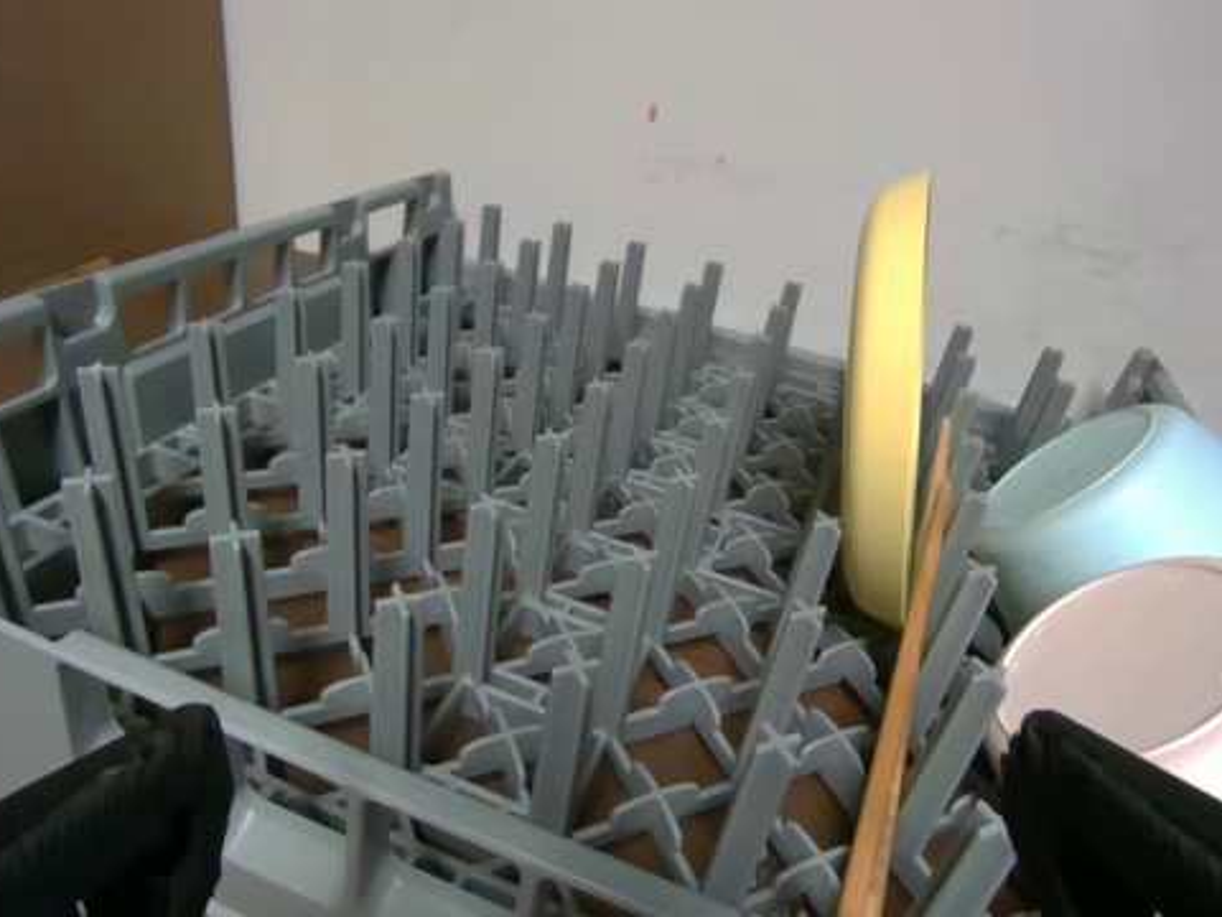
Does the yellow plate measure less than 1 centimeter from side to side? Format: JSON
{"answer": false}
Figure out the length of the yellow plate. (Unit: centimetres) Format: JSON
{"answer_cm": 15.1}
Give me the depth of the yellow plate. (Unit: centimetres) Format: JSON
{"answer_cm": 25.8}
